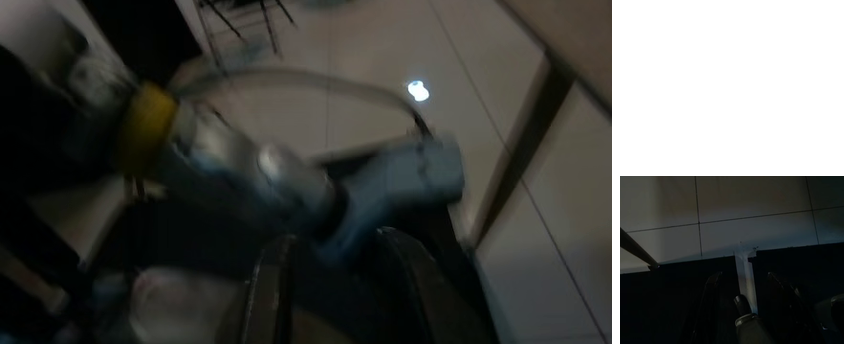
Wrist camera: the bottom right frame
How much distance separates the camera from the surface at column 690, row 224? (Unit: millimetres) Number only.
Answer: 735
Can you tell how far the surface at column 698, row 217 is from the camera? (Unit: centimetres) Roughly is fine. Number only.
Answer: 74
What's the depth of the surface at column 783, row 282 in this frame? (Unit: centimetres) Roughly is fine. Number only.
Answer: 9
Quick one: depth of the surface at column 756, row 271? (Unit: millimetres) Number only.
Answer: 675
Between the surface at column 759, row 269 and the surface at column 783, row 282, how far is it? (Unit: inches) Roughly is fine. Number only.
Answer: 24
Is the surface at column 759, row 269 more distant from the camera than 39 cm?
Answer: Yep.
